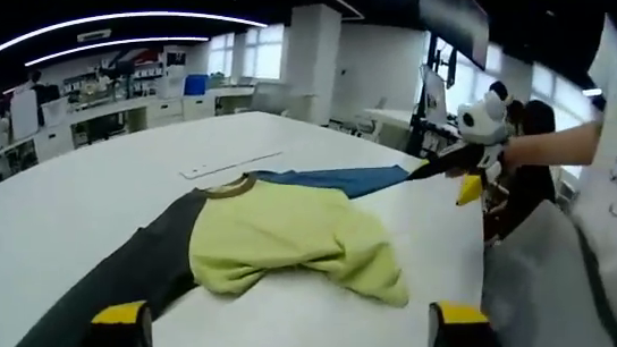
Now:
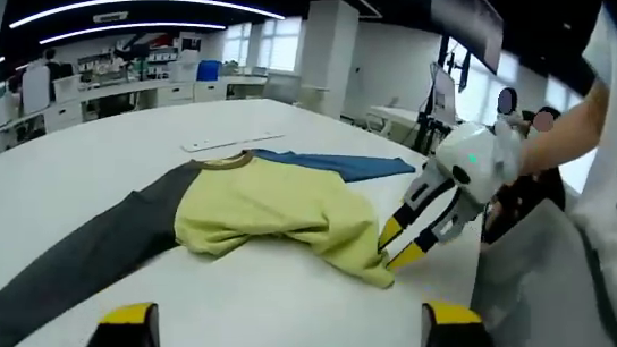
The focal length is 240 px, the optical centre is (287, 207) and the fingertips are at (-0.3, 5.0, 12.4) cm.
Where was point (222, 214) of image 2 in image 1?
[236, 249]
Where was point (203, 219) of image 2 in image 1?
[217, 255]
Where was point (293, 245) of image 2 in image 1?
[311, 275]
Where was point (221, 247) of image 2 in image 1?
[241, 285]
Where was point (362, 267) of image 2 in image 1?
[380, 287]
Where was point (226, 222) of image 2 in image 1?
[241, 257]
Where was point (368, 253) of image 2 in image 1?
[385, 273]
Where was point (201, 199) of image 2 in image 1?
[211, 232]
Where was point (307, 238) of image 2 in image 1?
[325, 267]
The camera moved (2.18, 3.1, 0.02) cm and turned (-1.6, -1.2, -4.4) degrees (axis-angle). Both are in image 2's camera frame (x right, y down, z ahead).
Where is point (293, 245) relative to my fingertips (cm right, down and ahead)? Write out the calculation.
In image 1: (311, 275)
Lens distortion: small
Corrected for the turn = (311, 275) rotated by (1.6, 1.2, 4.4) degrees = (311, 270)
Parallax in y = 270 - 245 = 25 px
Pixels from centre = 270 - 207 = 63 px
Depth = (focal length × move down - pixels from centre × move ahead) / parallax = (240 × 3.1 - 63 × 0.02) / 25 = (744 - 1.26) / 25 = 742.74 / 25 = 29.7 cm
Right of the camera = (x - centre x) × depth / focal length = (293 - 287) × 29.7 / 240 = 0.7 cm
Down from the camera = (y - centre y) × depth / focal length = (245 - 207) × 29.7 / 240 = 4.7 cm
From the fingertips = (right, down, depth) - fingertips = (0.7, 4.7, 29.7) - (-0.3, 5.0, 12.4) = (1.0, -0.3, 17.3) cm
Between the fingers? no
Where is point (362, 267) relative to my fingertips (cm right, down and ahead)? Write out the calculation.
In image 1: (380, 287)
Lens distortion: too large to triangulate
Depth ≈ 25.3 cm
Right of the camera ≈ 8.4 cm
Down from the camera ≈ 6.7 cm
From the fingertips = (right, down, depth) - fingertips = (8.4, 6.7, 25.3) - (-0.3, 5.0, 12.4) = (8.7, 1.7, 12.9) cm
Between the fingers? no
